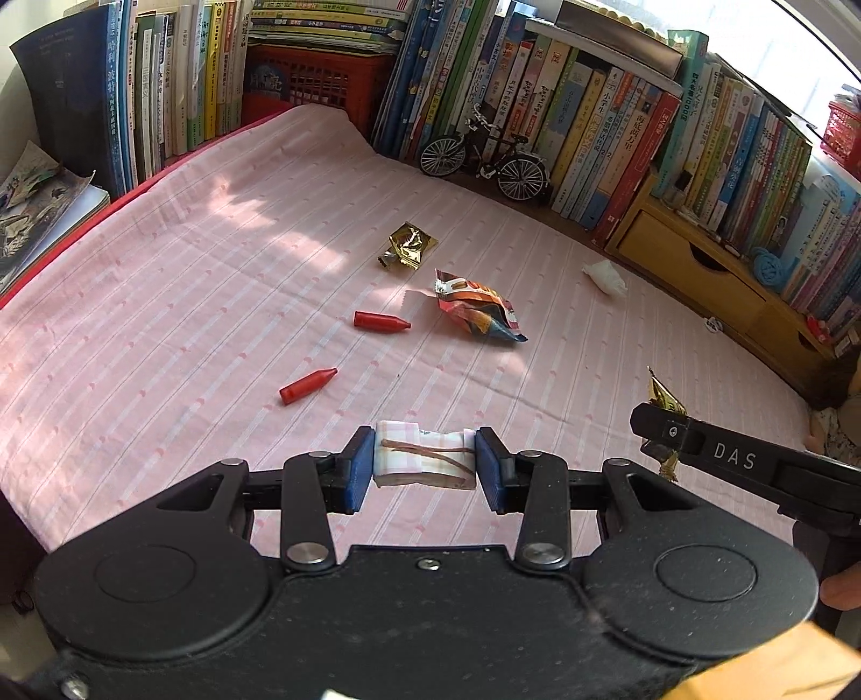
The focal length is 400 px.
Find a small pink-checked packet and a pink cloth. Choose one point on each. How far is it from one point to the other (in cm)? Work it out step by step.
Small pink-checked packet: at (424, 458), depth ≈ 13.1 cm
Pink cloth: at (189, 302), depth ≈ 29.9 cm
Difference in the image plane ≈ 21.5 cm
Depth difference = 29.9 - 13.1 = 16.8 cm
Straight-line distance = √(difference in the image plane² + depth difference²) = √(21.5² + 16.8²) = 27.3 cm
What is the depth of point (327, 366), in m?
0.297
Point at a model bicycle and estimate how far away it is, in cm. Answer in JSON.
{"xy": [485, 156], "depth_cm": 50.1}
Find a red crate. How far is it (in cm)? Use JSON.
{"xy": [318, 81], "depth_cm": 46.7}
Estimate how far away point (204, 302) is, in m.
0.304
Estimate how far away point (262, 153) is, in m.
0.416
